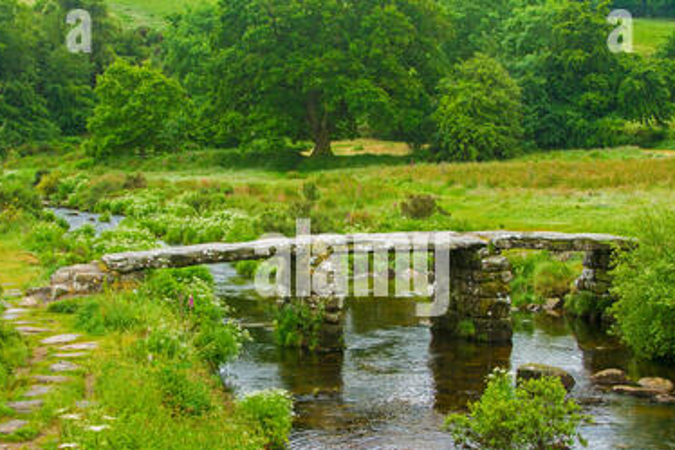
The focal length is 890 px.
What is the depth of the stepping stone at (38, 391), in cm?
1094.9
